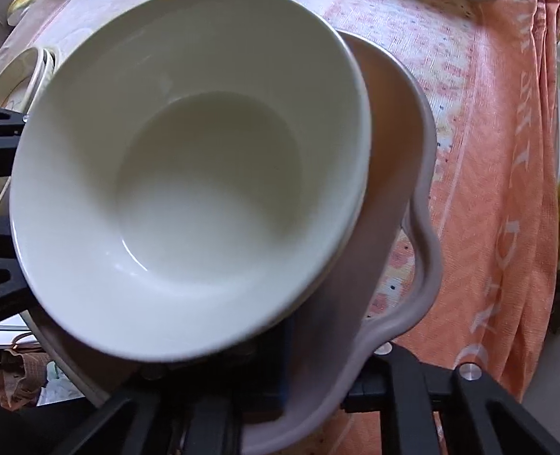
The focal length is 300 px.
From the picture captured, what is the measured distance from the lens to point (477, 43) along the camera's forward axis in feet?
0.452

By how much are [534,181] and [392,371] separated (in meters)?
0.096

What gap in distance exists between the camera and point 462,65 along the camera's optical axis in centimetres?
13.6

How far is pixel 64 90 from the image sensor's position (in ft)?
0.251

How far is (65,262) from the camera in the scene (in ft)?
0.238

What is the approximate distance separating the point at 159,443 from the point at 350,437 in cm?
9.0

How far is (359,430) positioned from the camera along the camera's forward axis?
106 millimetres

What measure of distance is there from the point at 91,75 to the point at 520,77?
0.673ft

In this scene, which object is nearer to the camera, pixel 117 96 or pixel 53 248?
pixel 53 248

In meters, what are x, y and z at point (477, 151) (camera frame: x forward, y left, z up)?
(0.125, -0.101, 0.039)

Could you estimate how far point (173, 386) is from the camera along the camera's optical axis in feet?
0.229

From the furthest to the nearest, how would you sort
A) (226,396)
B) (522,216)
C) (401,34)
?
(401,34) > (522,216) > (226,396)

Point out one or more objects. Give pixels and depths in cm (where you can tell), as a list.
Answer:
- bowls [192, 171]
- orange runner [510, 157]: 11.6 cm

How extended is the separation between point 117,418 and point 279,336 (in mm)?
53

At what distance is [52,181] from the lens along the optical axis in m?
0.080

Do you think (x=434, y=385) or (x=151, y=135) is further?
(x=151, y=135)

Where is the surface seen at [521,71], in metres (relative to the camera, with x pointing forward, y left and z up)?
(0.106, -0.132, 0.086)

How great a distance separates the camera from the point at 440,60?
0.139 metres
